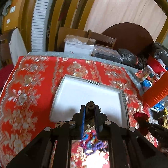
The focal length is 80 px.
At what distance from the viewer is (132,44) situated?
1.003 metres

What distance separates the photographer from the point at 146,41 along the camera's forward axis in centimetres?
91.4

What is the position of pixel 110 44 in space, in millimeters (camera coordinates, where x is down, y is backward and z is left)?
(-533, -942, -345)

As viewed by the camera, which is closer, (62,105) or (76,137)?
(76,137)

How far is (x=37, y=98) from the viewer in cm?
29.5

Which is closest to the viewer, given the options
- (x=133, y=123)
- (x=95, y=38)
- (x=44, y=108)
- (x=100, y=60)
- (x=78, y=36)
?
(x=44, y=108)

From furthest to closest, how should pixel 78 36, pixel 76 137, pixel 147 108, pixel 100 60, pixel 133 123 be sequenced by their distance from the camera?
pixel 78 36, pixel 100 60, pixel 147 108, pixel 133 123, pixel 76 137

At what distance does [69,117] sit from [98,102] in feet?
0.493

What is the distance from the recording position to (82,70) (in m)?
0.483

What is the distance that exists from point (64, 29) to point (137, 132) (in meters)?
1.020

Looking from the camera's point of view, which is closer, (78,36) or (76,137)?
(76,137)

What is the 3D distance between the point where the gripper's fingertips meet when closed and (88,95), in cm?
24.1

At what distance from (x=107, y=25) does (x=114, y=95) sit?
1.002 meters

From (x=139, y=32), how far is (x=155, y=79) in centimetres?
85.0

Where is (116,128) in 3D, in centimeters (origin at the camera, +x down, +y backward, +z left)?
(4.3, -6.3, -3.1)

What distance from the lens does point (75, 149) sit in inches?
8.04

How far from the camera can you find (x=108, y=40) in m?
0.860

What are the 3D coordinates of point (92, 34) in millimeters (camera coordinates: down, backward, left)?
(-565, -784, -86)

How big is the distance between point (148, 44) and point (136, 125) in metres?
1.445

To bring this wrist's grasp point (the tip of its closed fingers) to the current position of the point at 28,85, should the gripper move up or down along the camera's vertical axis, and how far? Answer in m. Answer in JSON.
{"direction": "up", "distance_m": 0.036}

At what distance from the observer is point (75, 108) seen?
0.310 m

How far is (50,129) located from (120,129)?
0.070m

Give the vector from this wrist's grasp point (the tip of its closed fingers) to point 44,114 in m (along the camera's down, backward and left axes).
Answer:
(0.074, -0.133, 0.161)

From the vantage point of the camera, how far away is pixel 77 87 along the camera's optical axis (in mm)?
381

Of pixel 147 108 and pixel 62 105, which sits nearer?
pixel 62 105

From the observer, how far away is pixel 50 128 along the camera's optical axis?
67mm

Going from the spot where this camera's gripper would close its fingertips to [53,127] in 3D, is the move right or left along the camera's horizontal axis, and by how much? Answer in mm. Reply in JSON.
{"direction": "left", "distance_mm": 122}
